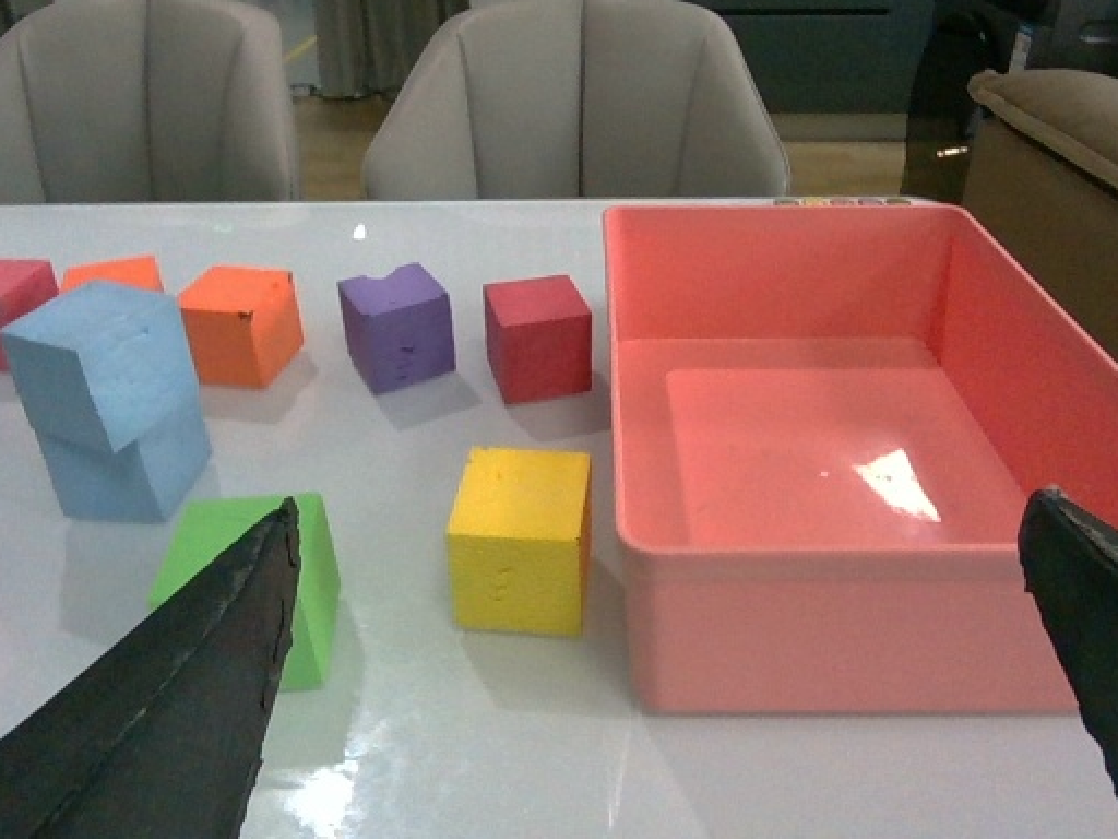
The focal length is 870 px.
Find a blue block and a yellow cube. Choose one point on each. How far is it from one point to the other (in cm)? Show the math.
Blue block: pixel (99, 359), depth ≈ 41.9 cm
Yellow cube: pixel (520, 516), depth ≈ 39.0 cm
Offset in the image plane ≈ 21.7 cm
Depth offset = 41.9 − 39.0 = 2.9 cm
Total distance = √(offset in the image plane² + depth offset²) = √(21.7² + 2.9²) = 21.9 cm
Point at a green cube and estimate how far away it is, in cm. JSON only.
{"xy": [210, 523], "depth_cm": 38.3}
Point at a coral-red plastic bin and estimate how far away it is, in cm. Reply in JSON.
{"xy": [850, 390], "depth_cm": 57.9}
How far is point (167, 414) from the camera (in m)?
0.466
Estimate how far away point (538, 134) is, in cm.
106.4
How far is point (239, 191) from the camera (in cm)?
102.7
